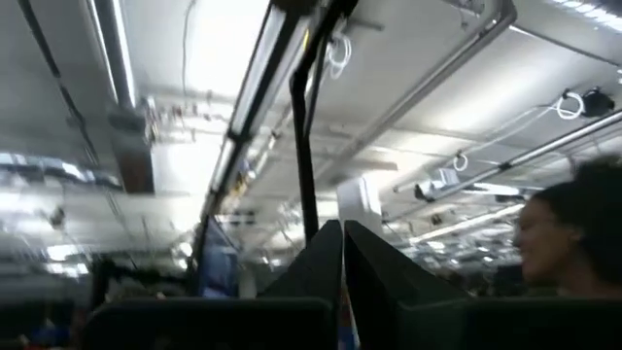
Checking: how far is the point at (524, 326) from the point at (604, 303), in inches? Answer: 0.4
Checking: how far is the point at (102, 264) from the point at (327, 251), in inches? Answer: 47.7
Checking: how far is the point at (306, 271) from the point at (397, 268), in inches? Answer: 0.8
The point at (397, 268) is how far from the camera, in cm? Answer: 6.9
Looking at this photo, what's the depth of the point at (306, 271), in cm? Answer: 6.8
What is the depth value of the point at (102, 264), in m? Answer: 1.029
